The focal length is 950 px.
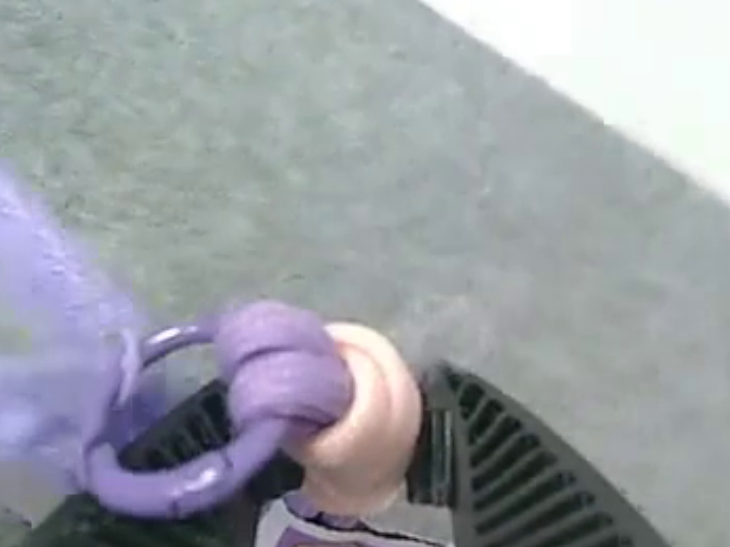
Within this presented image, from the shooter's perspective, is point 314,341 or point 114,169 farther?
point 114,169

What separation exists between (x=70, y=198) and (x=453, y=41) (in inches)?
9.28

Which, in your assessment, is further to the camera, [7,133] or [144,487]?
[7,133]

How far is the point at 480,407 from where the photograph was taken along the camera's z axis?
0.391ft

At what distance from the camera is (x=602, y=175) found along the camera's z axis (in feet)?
1.573

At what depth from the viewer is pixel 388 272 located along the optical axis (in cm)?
40.6

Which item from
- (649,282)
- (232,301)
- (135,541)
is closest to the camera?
(135,541)

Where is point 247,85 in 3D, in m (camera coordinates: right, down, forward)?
(-0.057, -0.092, 0.460)

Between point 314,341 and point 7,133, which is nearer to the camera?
point 314,341

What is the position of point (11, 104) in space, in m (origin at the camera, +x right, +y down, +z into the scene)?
(-0.153, -0.074, 0.417)

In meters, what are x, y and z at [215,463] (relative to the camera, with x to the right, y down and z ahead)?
(-0.015, 0.019, 0.099)

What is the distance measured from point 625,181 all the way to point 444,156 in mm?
98

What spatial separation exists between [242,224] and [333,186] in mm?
49

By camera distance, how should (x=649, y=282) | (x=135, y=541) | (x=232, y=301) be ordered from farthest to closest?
(x=649, y=282) > (x=232, y=301) > (x=135, y=541)

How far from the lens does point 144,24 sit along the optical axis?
470mm

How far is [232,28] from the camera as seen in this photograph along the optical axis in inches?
19.09

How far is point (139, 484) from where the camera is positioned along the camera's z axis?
9.7cm

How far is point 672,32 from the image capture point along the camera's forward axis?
45.6 centimetres

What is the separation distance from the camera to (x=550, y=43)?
1.647 feet

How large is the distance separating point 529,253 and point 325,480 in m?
0.329

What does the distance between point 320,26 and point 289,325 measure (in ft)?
1.369

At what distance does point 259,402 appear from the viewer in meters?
0.103

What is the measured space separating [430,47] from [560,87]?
0.076m
